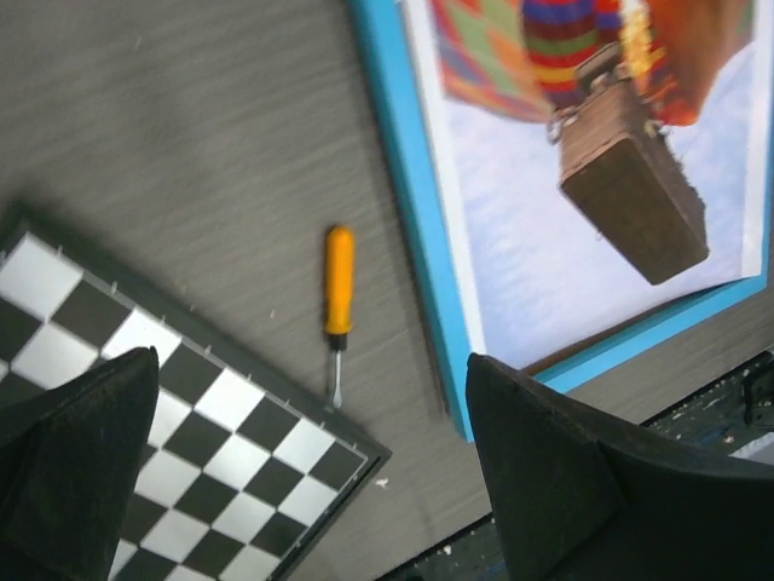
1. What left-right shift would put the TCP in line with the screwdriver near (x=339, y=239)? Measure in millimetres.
Right by 16 mm.
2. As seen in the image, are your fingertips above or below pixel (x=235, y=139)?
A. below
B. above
A
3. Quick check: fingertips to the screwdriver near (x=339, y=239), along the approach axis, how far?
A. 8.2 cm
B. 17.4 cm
B
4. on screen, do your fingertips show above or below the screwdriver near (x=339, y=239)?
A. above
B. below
B
